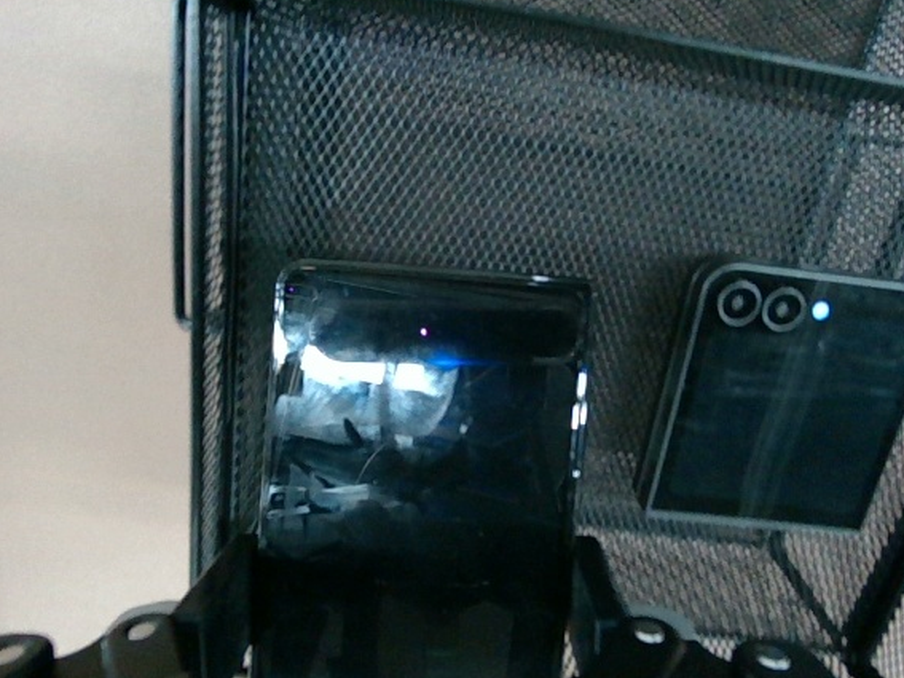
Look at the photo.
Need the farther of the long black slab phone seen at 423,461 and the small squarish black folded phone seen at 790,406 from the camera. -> the small squarish black folded phone
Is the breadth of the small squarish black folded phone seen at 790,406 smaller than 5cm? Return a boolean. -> false
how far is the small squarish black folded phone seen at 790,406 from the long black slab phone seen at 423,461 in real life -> 11.4cm
